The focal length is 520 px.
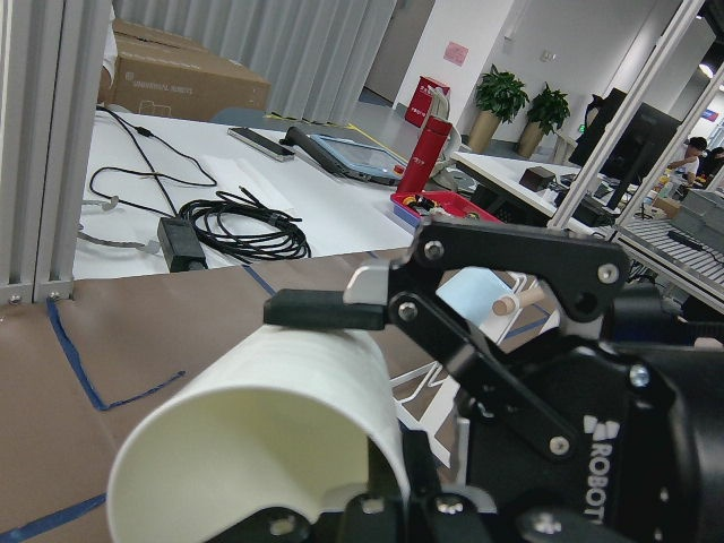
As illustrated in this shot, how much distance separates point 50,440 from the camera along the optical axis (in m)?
0.371

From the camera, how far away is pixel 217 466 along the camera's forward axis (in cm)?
16.3

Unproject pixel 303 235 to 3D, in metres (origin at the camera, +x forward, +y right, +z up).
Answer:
(0.938, -0.109, 0.068)

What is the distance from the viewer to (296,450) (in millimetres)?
185

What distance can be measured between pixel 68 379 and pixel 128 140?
74.7 centimetres

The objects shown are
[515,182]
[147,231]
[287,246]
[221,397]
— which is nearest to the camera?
[221,397]

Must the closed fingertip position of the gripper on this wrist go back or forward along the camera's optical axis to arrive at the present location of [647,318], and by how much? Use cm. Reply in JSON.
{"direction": "forward", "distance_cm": 4.0}

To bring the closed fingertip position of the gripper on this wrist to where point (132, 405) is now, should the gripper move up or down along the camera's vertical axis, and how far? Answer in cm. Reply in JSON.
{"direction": "down", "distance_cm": 4.9}

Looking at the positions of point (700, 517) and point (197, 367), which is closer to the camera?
point (700, 517)

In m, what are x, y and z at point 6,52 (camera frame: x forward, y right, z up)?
(0.350, -0.241, 0.148)

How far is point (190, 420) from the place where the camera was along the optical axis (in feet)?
0.515

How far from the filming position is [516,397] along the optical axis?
0.148 m

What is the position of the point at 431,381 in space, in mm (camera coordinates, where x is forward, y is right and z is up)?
(582, 74, -120)

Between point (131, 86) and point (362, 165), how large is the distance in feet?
5.832

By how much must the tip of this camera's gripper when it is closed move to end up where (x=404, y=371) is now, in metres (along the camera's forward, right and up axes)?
(0.444, 0.033, -0.055)

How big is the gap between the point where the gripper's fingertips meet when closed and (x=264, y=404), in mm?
58

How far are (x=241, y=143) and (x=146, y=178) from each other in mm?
378

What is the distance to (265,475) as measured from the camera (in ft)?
0.568

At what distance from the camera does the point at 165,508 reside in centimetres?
14.5

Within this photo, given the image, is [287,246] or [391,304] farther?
[287,246]

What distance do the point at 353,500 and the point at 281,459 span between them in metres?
0.070

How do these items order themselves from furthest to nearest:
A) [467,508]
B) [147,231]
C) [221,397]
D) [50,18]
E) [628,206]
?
[628,206]
[147,231]
[50,18]
[221,397]
[467,508]

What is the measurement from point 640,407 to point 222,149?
1160mm

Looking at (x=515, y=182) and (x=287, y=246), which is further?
(x=515, y=182)

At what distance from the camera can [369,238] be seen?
1.087 m

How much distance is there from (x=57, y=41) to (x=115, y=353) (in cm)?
25.2

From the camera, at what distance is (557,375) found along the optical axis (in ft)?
0.498
